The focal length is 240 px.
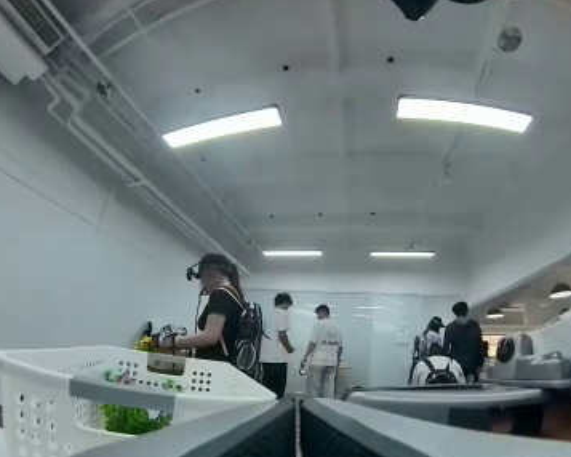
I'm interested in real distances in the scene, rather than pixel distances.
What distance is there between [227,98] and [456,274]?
5.484m

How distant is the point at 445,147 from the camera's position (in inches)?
115.35

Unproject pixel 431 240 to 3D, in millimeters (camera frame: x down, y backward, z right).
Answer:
(162, -4996, 3291)

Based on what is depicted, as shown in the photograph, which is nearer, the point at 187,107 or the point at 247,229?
the point at 187,107

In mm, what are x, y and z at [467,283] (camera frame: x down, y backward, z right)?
(1056, -4452, 4047)

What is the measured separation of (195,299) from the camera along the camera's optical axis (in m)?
4.441

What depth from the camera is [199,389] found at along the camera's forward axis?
1.215 feet

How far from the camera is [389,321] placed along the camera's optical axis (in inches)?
178.21

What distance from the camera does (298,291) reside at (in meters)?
5.167

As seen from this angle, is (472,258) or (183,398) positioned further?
(472,258)

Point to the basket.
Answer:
(53, 400)

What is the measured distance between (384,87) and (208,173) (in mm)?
2837

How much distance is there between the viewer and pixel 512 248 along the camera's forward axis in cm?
311.6

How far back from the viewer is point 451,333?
7.674 ft

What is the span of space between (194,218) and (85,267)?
83.27 inches

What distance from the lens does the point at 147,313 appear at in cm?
324.0

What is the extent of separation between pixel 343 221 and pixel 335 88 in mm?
2863

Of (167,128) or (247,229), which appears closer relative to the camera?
(167,128)
